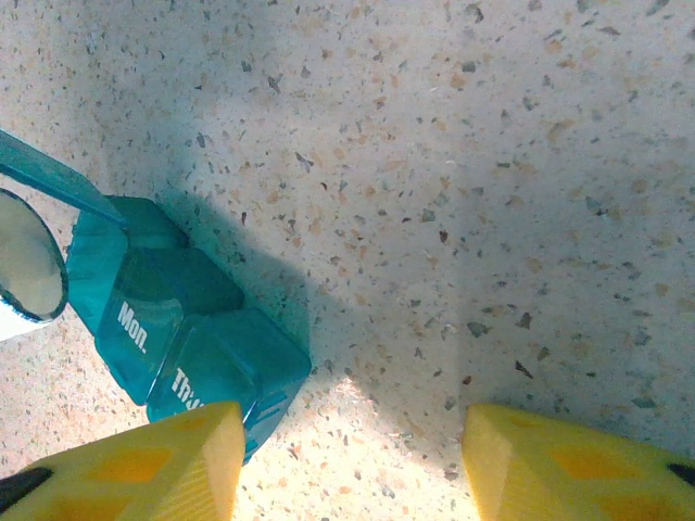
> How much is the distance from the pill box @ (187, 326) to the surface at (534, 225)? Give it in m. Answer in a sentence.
The direct distance between the pill box @ (187, 326) and the surface at (534, 225) works out to 0.085 m.
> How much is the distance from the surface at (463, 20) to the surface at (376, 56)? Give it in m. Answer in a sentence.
The direct distance between the surface at (463, 20) and the surface at (376, 56) works out to 0.021 m.
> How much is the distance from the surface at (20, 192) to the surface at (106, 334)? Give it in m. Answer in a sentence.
The direct distance between the surface at (20, 192) and the surface at (106, 334) works out to 0.123 m.
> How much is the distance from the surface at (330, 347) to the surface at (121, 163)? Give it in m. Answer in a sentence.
The direct distance between the surface at (330, 347) and the surface at (121, 163) works out to 0.106 m.
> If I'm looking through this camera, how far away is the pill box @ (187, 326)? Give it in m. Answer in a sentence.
The distance between the camera and the pill box @ (187, 326) comes out to 0.108 m.
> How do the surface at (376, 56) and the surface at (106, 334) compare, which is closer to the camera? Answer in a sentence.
Comparing the surface at (376, 56) with the surface at (106, 334), the nearer to the camera is the surface at (376, 56).
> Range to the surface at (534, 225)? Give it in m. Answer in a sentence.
Looking through the camera, the surface at (534, 225) is about 0.083 m away.
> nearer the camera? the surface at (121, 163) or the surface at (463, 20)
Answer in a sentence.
Looking at the surface at (121, 163) and the surface at (463, 20), what sits nearer the lens is the surface at (463, 20).
